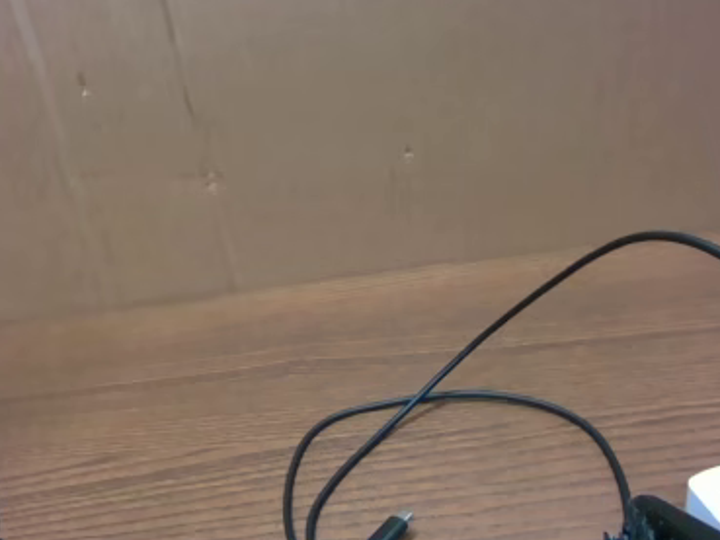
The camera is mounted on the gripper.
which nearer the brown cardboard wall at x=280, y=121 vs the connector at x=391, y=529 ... The connector
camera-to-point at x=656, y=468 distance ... 13.7 inches
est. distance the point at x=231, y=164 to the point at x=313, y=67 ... 4.7 inches
